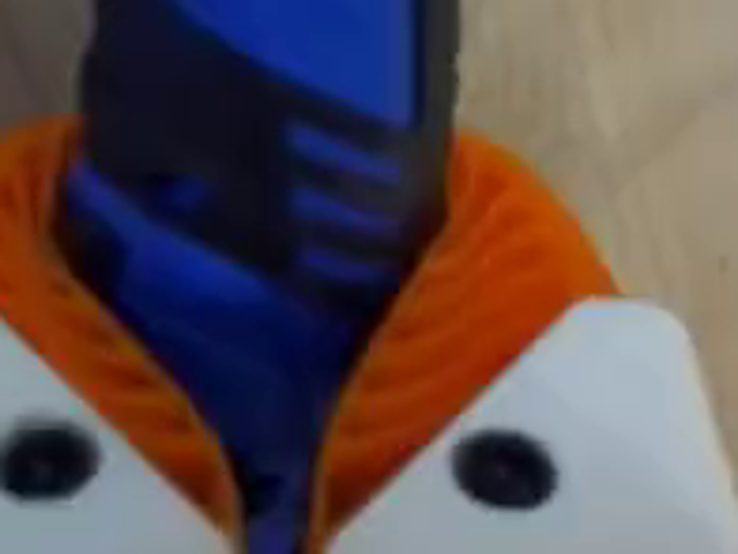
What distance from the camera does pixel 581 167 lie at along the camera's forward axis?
0.27 meters

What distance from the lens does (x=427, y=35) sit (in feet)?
0.52

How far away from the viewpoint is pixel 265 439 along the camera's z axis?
17.7 centimetres

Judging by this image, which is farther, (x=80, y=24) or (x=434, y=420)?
(x=80, y=24)

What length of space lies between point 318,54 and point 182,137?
0.065 ft

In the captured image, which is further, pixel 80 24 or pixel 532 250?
pixel 80 24

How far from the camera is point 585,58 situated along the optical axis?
256 mm

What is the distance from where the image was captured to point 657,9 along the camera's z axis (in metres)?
0.26

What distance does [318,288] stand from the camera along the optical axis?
0.17 metres

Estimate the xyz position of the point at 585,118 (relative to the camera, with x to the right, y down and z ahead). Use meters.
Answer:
(0.040, -0.030, 0.263)

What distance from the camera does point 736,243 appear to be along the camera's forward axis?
1.000 ft

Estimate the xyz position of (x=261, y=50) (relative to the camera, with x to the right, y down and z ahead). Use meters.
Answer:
(-0.012, -0.025, 0.153)

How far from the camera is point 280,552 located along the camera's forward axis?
0.18 m

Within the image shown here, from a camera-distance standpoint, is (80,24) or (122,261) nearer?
(122,261)

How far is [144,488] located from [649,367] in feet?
0.19

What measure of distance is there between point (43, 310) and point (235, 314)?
0.95 inches

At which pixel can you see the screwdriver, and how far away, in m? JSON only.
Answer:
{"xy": [257, 16], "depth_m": 0.149}

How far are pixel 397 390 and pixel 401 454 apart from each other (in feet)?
0.03
